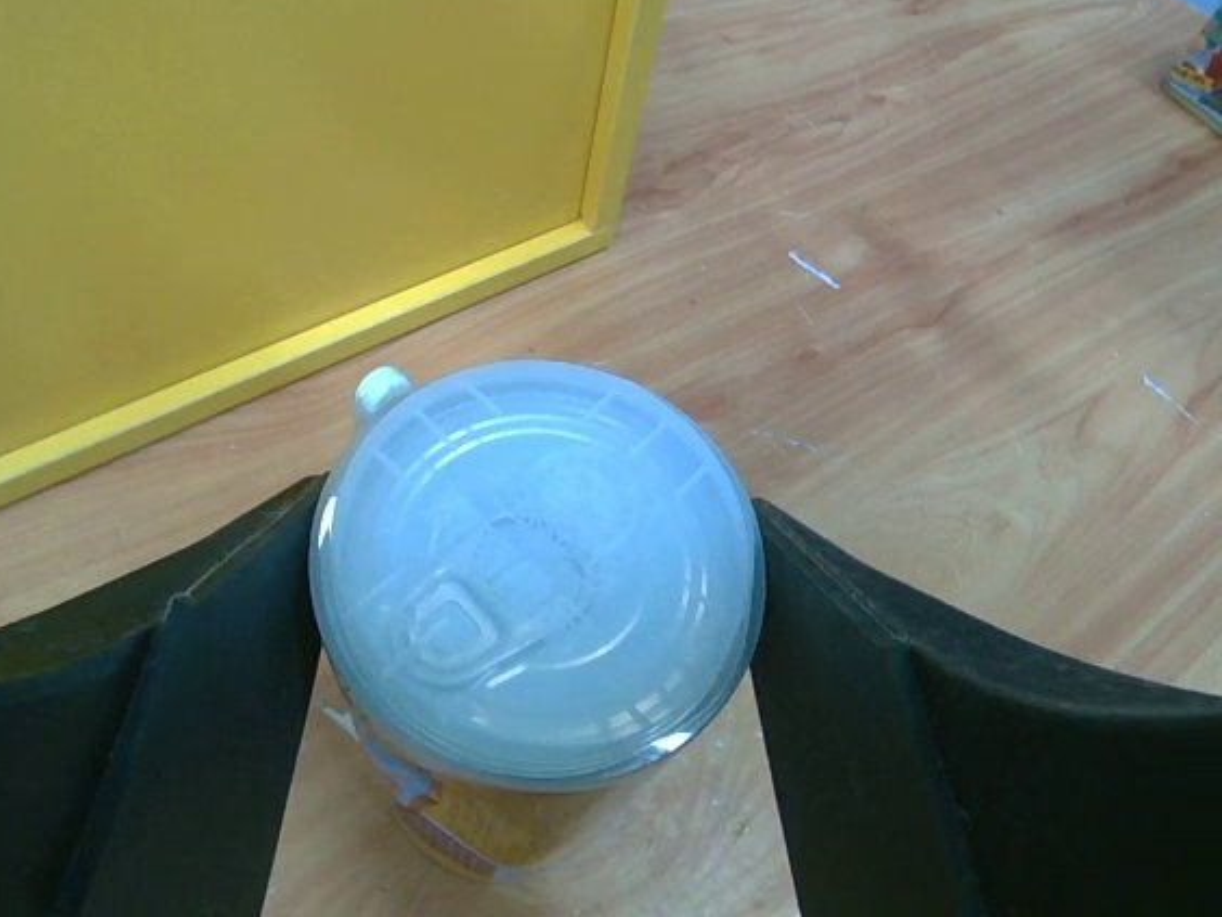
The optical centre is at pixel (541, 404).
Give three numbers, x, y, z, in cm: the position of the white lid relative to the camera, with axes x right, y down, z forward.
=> (0.0, 2.2, 11.4)
